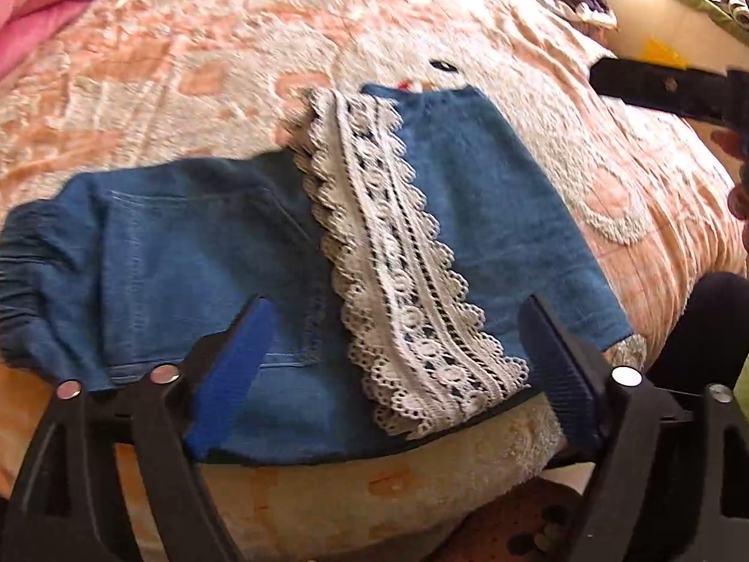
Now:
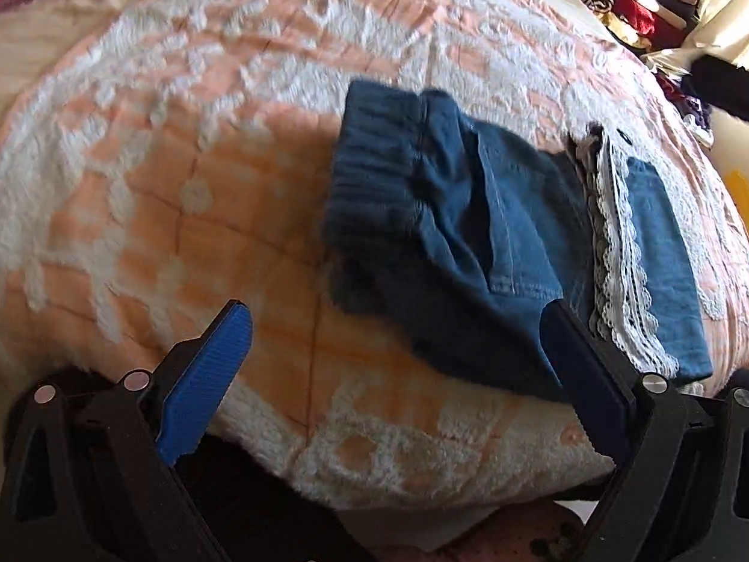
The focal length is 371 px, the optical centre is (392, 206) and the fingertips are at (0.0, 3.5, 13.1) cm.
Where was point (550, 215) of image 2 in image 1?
[258, 237]
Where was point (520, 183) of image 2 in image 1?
[207, 219]
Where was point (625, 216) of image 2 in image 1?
[390, 186]
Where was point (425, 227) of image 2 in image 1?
[31, 344]
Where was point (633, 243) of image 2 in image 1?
[416, 216]
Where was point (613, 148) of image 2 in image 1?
[351, 108]
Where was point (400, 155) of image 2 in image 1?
[25, 274]
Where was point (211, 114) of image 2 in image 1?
out of view
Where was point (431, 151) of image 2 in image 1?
[53, 256]
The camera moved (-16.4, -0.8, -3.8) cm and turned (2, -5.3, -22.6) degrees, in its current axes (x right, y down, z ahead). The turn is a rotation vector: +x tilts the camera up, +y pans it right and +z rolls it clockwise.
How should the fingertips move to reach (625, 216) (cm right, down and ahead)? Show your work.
In image 1: (390, 186)
Lens distortion: too large to triangulate
Depth by eye ~ 24.3 cm
Right of the camera ~ 17.8 cm
Down from the camera ~ 0.8 cm
Offset = (right, down, depth) - fingertips = (17.8, 0.8, 24.3) - (0.0, 3.5, 13.1) = (17.8, -2.7, 11.2) cm
Between the fingers? no
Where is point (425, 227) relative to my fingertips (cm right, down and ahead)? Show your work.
In image 1: (31, 344)
Lens distortion: too large to triangulate
Depth by eye ~ 14.5 cm
Right of the camera = (x - centre x) * depth / focal length = (425 - 392) * 14.5 / 371 = 1.3 cm
Down from the camera = (y - centre y) * depth / focal length = (227 - 206) * 14.5 / 371 = 0.8 cm
Offset = (right, down, depth) - fingertips = (1.3, 0.8, 14.5) - (0.0, 3.5, 13.1) = (1.3, -2.7, 1.4) cm
Between the fingers? no
